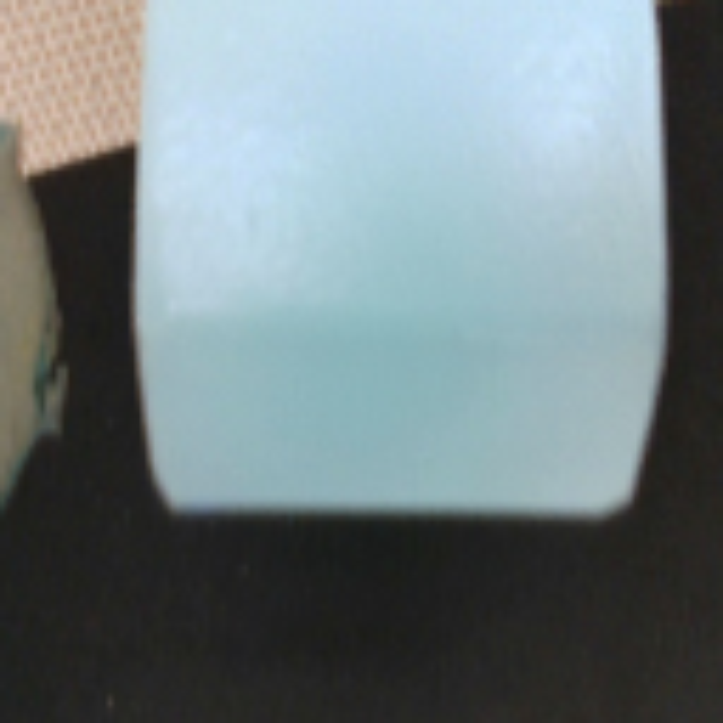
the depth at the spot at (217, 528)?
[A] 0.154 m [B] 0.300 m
A
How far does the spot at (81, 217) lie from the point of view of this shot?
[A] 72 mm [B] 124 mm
B
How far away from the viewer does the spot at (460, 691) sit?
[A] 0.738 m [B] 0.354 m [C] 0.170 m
C
